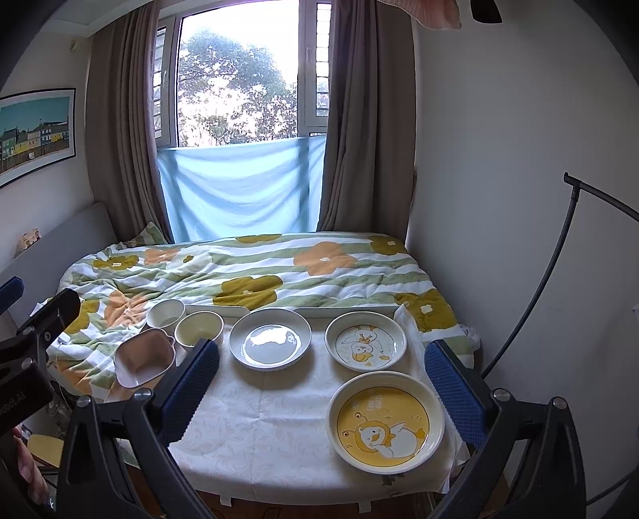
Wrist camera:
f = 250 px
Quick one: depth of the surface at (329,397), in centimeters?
About 41.0 centimeters.
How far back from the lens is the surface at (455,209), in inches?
About 41.9 inches.
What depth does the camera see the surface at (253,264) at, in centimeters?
About 117.1 centimeters.
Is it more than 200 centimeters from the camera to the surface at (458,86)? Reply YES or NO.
NO.
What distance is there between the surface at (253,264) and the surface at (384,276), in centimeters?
About 62.8 centimeters.
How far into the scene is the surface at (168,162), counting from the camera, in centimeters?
About 134.8 centimeters.
